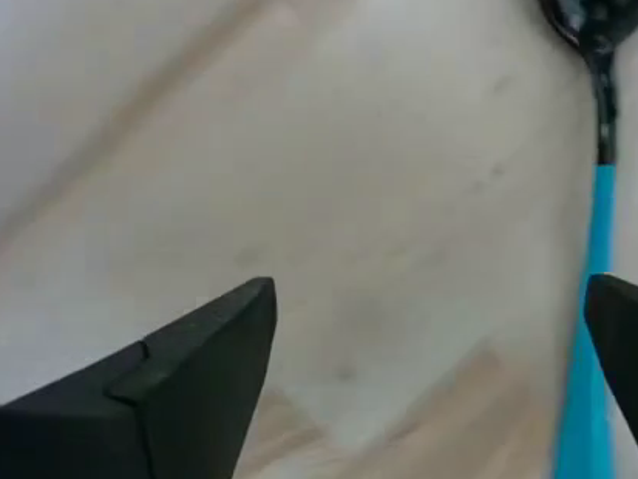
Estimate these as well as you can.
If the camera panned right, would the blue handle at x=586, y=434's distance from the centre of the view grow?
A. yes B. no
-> B. no
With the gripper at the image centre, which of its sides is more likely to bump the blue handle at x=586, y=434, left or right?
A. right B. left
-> A. right
